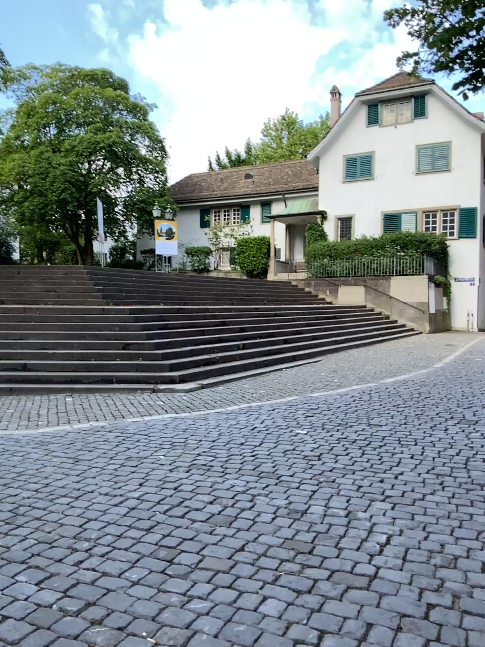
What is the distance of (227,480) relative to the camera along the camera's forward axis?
422 cm

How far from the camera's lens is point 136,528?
3.31 m

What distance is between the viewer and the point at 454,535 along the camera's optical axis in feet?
10.2

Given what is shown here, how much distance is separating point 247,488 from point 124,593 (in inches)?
61.5

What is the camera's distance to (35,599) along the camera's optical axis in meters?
2.55

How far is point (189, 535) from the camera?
10.5ft

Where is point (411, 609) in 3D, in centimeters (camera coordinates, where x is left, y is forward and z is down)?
(-76, 243, 131)

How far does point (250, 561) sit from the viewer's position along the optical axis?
2883mm

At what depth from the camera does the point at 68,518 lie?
3.49m

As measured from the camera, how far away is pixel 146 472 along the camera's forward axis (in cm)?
443

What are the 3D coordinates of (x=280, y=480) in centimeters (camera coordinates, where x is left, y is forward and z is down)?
(-29, 420, 124)

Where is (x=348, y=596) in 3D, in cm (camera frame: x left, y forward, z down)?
(-50, 254, 130)

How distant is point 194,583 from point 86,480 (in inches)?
73.4

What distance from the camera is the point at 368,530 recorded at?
3.24 meters
